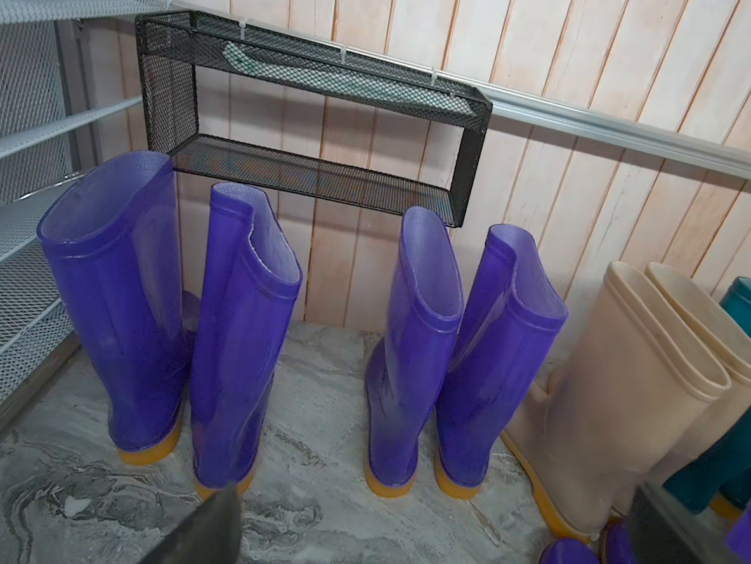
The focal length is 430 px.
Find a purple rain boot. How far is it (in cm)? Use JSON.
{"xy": [515, 314], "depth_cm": 35.1}
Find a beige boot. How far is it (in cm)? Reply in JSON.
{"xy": [642, 378], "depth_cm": 37.0}
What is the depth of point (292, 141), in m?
0.573
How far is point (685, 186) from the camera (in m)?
0.640
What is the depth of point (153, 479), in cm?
43.2
